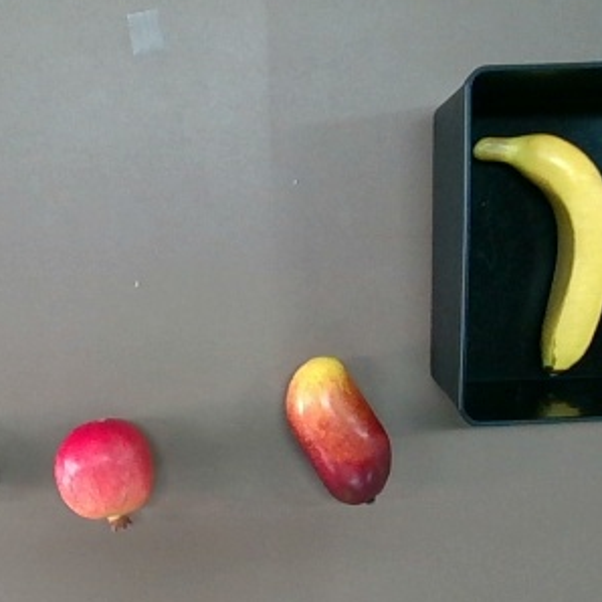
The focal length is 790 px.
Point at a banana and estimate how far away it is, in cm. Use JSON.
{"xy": [566, 174], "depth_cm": 57.5}
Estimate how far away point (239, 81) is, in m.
0.596
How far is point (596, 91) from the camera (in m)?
0.564
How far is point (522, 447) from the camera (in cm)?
64.9
